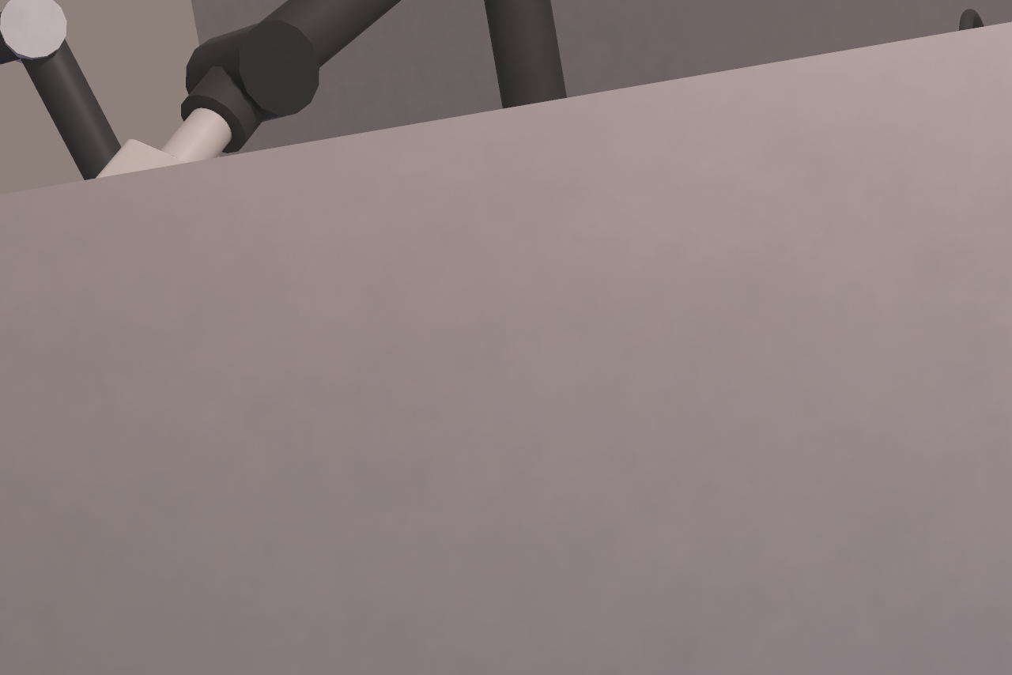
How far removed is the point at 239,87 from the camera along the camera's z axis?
1.477 m

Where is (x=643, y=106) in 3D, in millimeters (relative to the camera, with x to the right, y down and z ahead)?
(76, -128, 937)

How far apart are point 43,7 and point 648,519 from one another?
2.909ft

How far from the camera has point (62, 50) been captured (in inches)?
62.35

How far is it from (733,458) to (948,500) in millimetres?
123

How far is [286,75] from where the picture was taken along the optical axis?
1499mm

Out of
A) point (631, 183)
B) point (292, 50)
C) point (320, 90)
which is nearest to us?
point (631, 183)

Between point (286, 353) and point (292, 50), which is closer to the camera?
point (286, 353)

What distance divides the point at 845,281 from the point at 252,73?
0.701 metres

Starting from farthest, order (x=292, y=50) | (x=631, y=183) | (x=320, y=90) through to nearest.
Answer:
(x=320, y=90) > (x=292, y=50) > (x=631, y=183)

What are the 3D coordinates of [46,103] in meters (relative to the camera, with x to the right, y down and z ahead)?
(-0.431, -0.219, 1.591)

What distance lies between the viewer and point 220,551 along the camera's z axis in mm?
971

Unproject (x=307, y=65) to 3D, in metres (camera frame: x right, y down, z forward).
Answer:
(-0.177, -0.242, 1.514)

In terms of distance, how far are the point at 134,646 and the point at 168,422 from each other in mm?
133

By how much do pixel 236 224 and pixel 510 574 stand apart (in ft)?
0.823

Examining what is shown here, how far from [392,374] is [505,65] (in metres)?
0.767

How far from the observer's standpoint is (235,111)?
4.817 feet

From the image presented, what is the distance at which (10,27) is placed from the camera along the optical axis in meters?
1.555

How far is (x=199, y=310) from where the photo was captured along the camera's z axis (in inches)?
37.68

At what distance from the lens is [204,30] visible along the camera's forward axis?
22.409 feet

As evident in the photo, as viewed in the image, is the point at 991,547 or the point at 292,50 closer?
the point at 991,547

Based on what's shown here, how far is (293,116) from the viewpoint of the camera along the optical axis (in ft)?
21.620

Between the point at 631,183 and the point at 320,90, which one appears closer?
the point at 631,183
